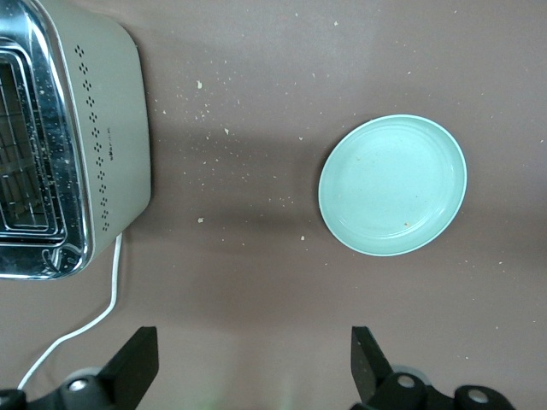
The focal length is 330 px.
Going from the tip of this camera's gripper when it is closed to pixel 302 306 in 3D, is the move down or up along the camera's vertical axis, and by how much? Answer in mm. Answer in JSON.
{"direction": "down", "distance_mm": 97}

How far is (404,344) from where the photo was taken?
571mm

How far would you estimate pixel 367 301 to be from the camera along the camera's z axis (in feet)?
1.77

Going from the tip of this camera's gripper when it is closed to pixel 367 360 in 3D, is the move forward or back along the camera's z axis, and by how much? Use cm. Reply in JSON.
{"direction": "back", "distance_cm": 4.5}

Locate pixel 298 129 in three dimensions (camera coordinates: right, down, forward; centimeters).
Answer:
(3.0, -10.5, 43.8)

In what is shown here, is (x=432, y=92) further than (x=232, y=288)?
No

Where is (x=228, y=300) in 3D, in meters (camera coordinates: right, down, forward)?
(-0.077, 0.148, 0.535)

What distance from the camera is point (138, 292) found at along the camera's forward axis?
0.53m

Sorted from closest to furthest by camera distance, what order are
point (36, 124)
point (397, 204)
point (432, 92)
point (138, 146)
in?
1. point (36, 124)
2. point (138, 146)
3. point (432, 92)
4. point (397, 204)

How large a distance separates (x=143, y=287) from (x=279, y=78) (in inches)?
14.84

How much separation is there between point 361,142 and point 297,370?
415mm

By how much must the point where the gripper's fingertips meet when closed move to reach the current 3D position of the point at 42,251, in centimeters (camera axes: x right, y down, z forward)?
(-20.1, -2.4, 13.2)

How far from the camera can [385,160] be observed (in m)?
0.45

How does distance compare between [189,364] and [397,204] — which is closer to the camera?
[397,204]

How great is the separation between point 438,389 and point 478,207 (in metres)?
0.36

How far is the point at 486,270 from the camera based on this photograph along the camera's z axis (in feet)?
1.70

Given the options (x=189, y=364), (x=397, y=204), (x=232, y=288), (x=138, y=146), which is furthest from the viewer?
(x=189, y=364)

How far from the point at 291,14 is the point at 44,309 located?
22.89 inches

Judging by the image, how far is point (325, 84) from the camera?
0.42m

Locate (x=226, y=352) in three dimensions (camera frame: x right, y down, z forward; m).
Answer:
(-0.086, 0.251, 0.575)

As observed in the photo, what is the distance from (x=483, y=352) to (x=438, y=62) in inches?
19.51

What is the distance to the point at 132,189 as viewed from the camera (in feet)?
1.26

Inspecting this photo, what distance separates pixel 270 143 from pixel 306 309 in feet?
0.91

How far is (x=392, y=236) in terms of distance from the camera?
1.606 ft

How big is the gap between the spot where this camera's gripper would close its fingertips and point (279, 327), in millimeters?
416

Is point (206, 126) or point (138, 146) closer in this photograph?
point (138, 146)

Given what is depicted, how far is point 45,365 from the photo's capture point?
0.58 metres
